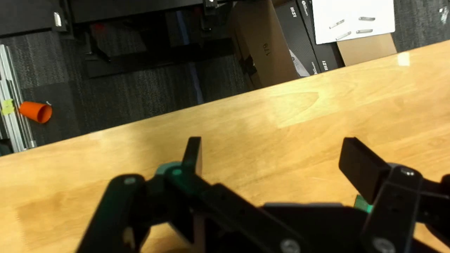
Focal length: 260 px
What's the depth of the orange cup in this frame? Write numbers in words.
one hundred three centimetres
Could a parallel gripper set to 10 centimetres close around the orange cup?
yes
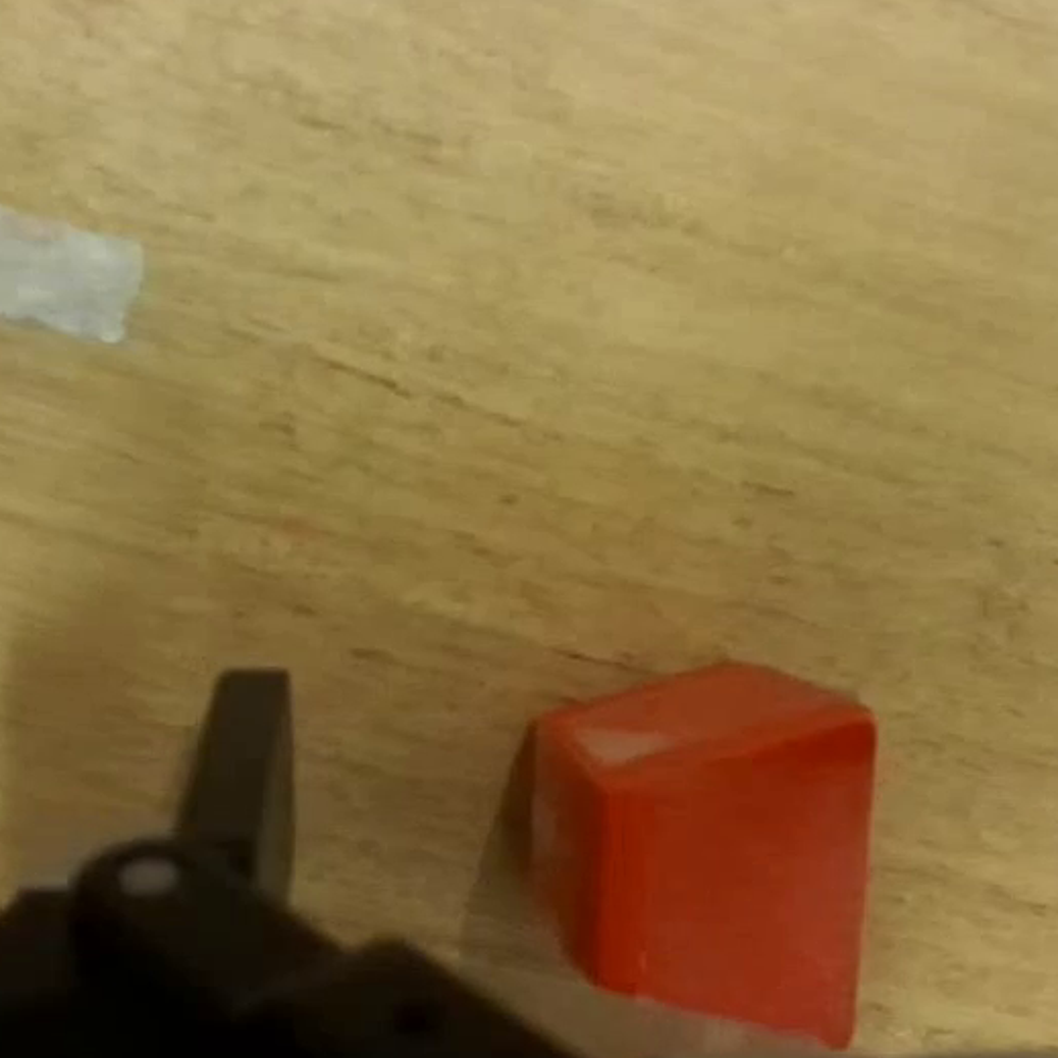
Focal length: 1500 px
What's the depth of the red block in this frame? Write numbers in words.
seventeen centimetres
